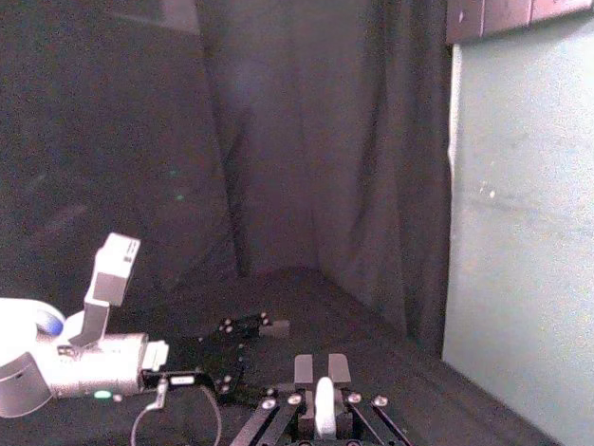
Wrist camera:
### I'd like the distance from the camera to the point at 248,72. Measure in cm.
Roughly 71.1 centimetres

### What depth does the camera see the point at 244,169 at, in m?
Roughly 0.767 metres

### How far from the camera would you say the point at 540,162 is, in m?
Roughly 0.639 metres

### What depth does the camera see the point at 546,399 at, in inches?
Roughly 27.9 inches

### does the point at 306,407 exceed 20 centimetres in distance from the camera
No

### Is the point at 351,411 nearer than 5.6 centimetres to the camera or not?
No

